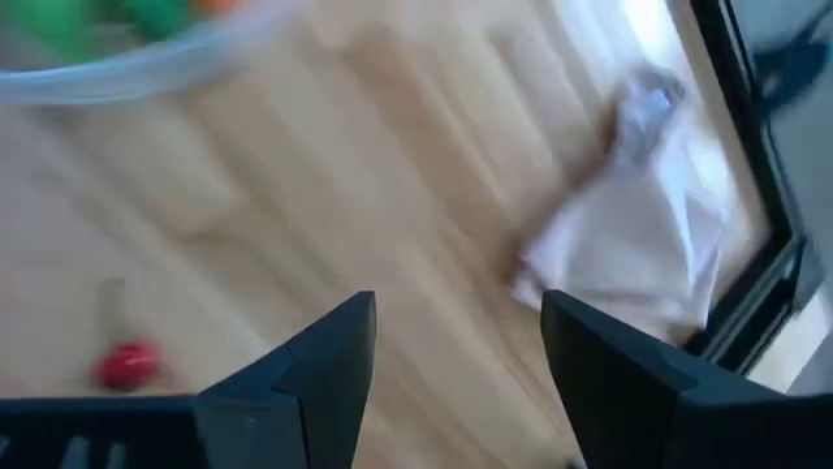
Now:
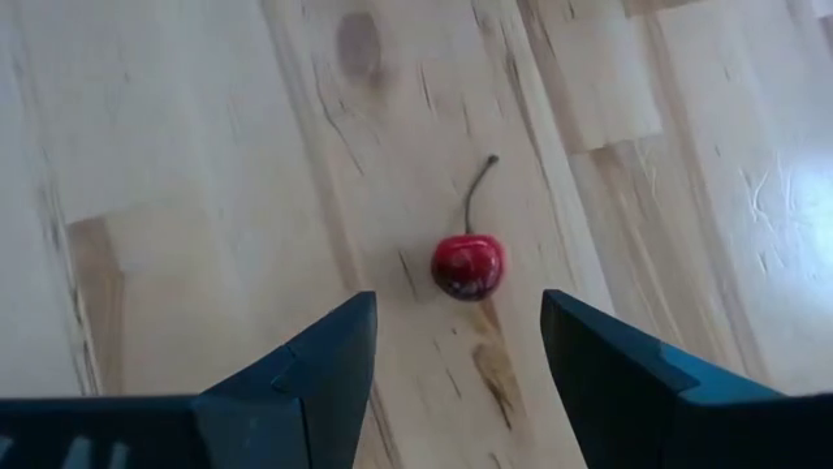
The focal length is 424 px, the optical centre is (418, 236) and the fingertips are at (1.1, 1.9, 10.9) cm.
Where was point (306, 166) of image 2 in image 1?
out of view
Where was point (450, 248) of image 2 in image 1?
[119, 358]
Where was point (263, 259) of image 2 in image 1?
out of view
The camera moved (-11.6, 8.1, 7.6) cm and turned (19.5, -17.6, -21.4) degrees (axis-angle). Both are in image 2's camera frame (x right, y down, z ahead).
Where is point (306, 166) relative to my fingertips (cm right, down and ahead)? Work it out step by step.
In image 1: out of view, so can't triangulate
Depth ≈ 14.9 cm
Right of the camera = (x - centre x) * depth / focal length = (306 - 418) * 14.9 / 424 = -3.9 cm
Down from the camera = (y - centre y) * depth / focal length = (166 - 236) * 14.9 / 424 = -2.5 cm
From the fingertips = (right, down, depth) - fingertips = (-3.9, -2.5, 14.9) - (1.1, 1.9, 10.9) = (-5.0, -4.4, 4.0) cm
Would the fingertips close on that exact spot? no
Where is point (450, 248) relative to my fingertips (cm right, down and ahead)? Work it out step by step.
In image 1: (119, 358)
Lens distortion: small
Corrected for the turn = (119, 358) rotated by (-19.5, 17.6, 21.4) degrees = (215, 401)
Parallax in x = 215 - 450 = -235 px
Pixels from centre = 215 - 418 = -203 px
Depth = (focal length * move right - pixels from centre * move ahead) / parallax = (424 * (-11.6) - (-203) * 7.6) / (-235) = (-4918.4 - (-1542.8)) / (-235) = -3375.6 / (-235) = 14.4 cm
Right of the camera = (x - centre x) * depth / focal length = (450 - 418) * 14.4 / 424 = 1.1 cm
Down from the camera = (y - centre y) * depth / focal length = (248 - 236) * 14.4 / 424 = 0.4 cm
From the fingertips = (right, down, depth) - fingertips = (1.1, 0.4, 14.4) - (1.1, 1.9, 10.9) = (0.0, -1.5, 3.5) cm
Would the fingertips close on that exact spot? no
